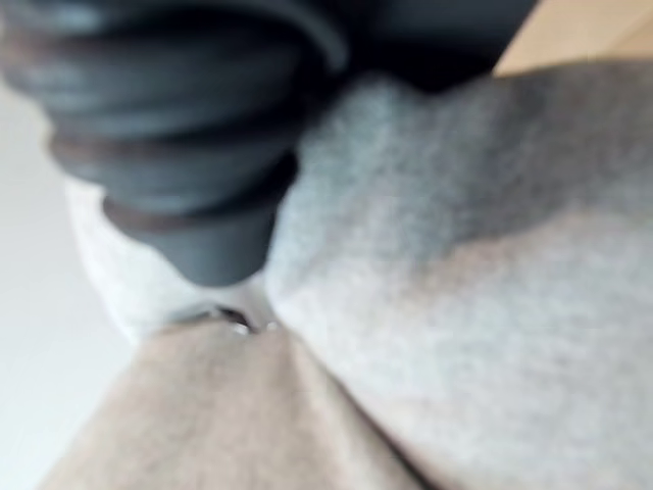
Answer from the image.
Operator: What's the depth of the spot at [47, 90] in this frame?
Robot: ~0.042 meters
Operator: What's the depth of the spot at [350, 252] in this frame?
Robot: ~0.067 meters
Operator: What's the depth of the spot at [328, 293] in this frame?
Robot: ~0.069 meters
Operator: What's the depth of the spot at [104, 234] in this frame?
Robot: ~0.087 meters
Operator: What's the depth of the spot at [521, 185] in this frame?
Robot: ~0.062 meters
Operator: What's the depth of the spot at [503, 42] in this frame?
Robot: ~0.063 meters
